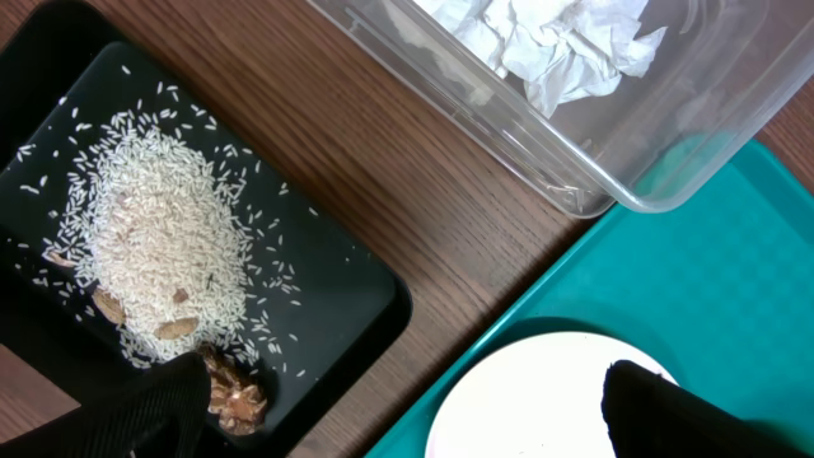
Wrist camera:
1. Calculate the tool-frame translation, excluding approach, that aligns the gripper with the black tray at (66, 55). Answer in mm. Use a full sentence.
The in-plane displacement from the gripper axis to the black tray at (66, 55) amounts to 209 mm left and 58 mm up.
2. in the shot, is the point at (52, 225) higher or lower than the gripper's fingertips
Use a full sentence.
In the shot, the point at (52, 225) appears higher than the gripper's fingertips.
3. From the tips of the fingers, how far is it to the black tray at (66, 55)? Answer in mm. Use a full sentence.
Distance from the claw tips to the black tray at (66, 55) is estimated at 296 mm.
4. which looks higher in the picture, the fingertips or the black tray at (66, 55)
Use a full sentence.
In the picture, the black tray at (66, 55) appears higher than the fingertips.
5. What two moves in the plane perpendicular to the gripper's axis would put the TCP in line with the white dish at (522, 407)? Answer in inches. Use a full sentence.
The sideways and vertical offset from the gripper's axis to the white dish at (522, 407) is 3 in right and 7 in down.
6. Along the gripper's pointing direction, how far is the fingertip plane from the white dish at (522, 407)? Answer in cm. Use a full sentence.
The approach depth from the fingertips to the white dish at (522, 407) is about 14 cm.
